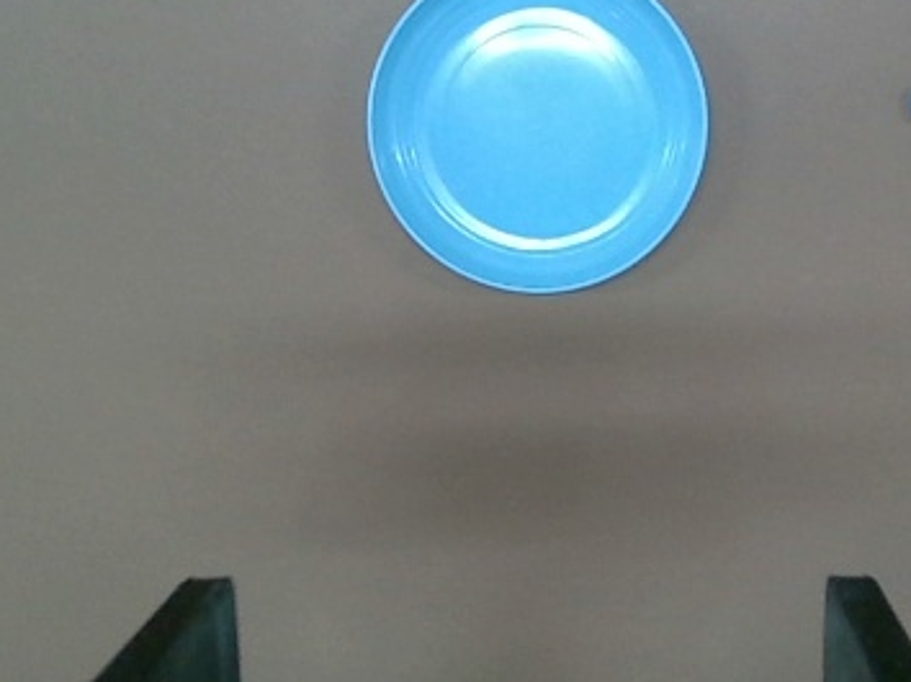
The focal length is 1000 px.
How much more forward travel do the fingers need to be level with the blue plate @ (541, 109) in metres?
In the gripper's forward direction, the gap from the tips to the blue plate measures 0.439m.
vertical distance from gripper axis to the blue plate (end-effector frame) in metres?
For the arm to point straight at the blue plate, its up/down shift in the gripper's own frame is 0.091m up.
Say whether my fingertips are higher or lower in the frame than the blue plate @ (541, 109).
The fingertips are lower in the frame.
